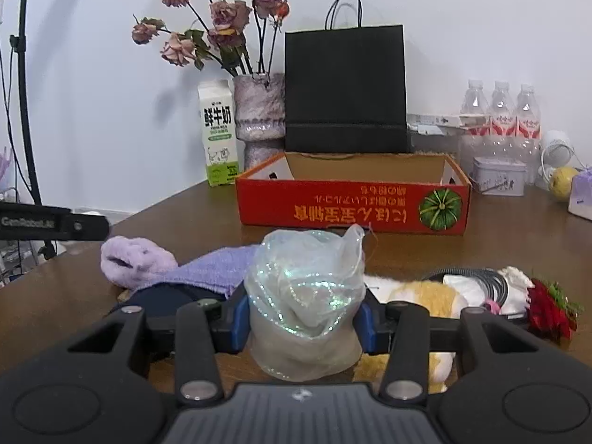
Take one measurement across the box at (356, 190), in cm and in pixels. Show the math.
Real span ≈ 32.0 cm
Edges: (236, 186), (469, 195)
Apparent span = sqrt((469 - 236)^2 + (195 - 186)^2) = 233 px
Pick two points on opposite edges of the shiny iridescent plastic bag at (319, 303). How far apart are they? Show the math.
Real span ≈ 3.6 cm
Edges: (251, 308), (362, 300)
Apparent span = sqrt((362 - 251)^2 + (308 - 300)^2) = 111 px
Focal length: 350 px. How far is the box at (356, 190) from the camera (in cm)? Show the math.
Depth = focal length * real span / apparent span = 350 * 32.0 / 233 = 48.1 cm
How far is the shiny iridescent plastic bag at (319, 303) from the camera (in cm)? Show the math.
Depth = focal length * real span / apparent span = 350 * 3.6 / 111 = 11.4 cm
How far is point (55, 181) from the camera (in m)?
1.195
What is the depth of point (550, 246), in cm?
37.8
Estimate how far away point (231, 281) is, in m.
0.292
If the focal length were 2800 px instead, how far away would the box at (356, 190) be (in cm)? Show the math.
Depth = focal length * real span / apparent span = 2800 * 32.0 / 233 = 384.5 cm
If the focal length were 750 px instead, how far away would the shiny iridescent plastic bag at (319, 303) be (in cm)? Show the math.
Depth = focal length * real span / apparent span = 750 * 3.6 / 111 = 24.3 cm
